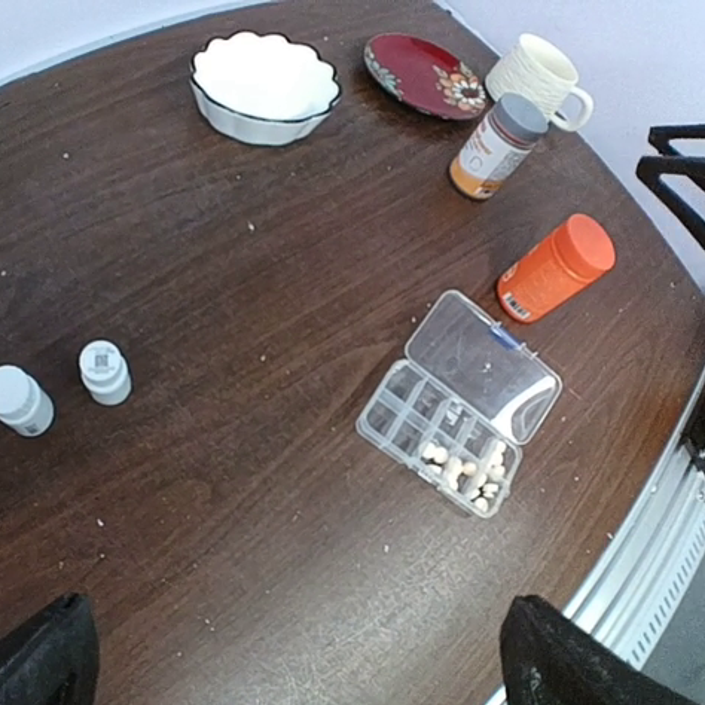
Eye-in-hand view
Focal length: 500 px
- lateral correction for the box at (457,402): Right: 12.0 centimeters.
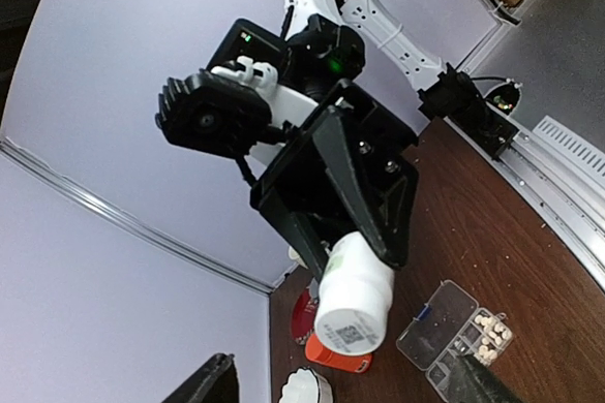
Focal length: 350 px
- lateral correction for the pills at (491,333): Right: 19.2 centimeters.
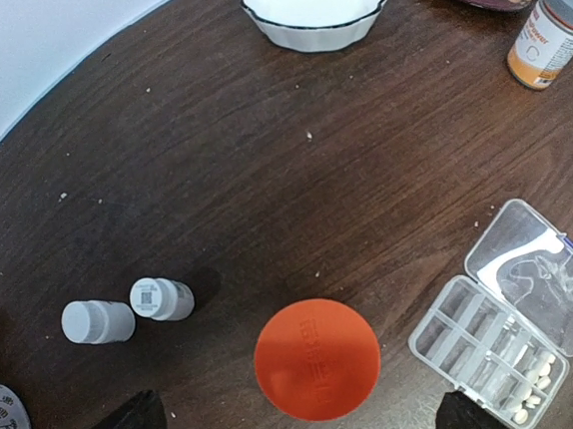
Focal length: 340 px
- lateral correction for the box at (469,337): Right: 12.0 centimeters.
